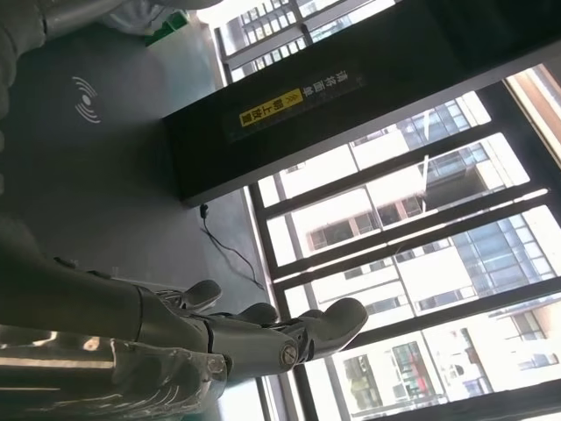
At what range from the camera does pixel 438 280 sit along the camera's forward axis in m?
2.768

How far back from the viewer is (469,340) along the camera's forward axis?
255.6cm

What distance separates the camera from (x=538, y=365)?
234.3 cm

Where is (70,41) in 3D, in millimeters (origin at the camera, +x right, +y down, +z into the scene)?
(-248, -199, 432)

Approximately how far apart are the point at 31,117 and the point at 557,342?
9.526 feet

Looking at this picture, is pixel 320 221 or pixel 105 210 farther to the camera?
pixel 320 221

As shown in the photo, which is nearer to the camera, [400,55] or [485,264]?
[400,55]

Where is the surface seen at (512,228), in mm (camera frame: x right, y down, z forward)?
(1584, 124, 2645)

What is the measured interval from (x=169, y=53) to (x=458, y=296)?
2587 millimetres

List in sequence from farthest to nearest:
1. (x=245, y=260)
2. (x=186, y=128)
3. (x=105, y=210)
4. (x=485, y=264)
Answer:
(x=485, y=264) → (x=245, y=260) → (x=186, y=128) → (x=105, y=210)

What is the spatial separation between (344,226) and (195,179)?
280.9 centimetres

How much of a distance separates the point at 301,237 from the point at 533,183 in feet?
5.837

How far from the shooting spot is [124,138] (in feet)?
1.522

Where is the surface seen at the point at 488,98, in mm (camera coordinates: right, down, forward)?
(1610, -867, 2998)

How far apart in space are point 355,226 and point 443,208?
2.292 ft

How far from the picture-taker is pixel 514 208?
2670 mm

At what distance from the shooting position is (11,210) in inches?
11.05

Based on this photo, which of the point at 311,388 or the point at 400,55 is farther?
the point at 311,388

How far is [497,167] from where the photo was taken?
9.217 feet

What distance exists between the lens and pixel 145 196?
0.465m

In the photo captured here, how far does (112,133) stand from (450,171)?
2.945m

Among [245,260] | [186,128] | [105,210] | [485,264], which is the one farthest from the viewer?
[485,264]

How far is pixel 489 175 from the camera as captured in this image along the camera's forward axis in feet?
9.234
